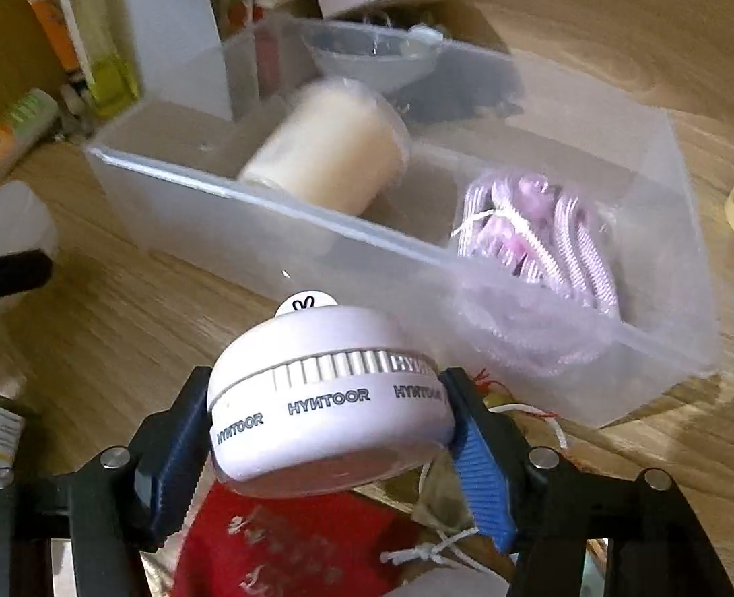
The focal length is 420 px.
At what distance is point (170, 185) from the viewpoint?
5.50 inches

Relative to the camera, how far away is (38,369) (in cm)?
16.5

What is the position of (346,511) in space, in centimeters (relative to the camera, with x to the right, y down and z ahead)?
(-0.6, 7.8, 13.7)

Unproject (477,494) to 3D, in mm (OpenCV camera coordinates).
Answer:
(25, 44, 83)

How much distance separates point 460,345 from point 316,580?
0.324 feet

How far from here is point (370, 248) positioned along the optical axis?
12.3cm

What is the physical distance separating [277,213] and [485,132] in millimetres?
169

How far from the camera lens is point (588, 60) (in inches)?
9.63

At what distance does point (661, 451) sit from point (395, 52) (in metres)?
0.259

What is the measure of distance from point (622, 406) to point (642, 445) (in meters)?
0.044

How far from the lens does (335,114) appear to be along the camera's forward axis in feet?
0.553

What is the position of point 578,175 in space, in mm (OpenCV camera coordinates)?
(134, -74, 227)

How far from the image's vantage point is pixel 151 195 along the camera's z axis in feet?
0.500

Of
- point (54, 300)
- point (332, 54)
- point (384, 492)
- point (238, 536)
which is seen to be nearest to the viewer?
point (238, 536)

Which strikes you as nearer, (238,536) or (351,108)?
(238,536)

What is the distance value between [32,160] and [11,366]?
0.715 ft

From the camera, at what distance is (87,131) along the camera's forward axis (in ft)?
0.913

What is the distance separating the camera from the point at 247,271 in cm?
17.7

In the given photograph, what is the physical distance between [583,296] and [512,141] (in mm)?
118

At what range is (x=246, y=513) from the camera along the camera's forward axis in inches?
5.18

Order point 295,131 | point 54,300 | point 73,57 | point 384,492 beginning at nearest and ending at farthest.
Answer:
1. point 384,492
2. point 295,131
3. point 54,300
4. point 73,57

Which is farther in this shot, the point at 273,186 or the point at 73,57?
the point at 73,57
